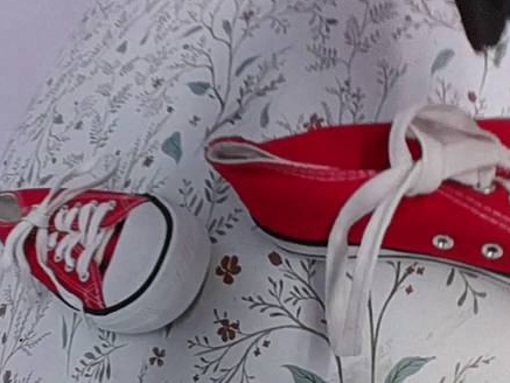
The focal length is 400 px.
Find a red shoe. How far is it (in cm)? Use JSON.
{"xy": [125, 256], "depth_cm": 21.3}
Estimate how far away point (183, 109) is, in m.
0.32
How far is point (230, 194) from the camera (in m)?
0.25
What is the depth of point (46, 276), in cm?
26.2
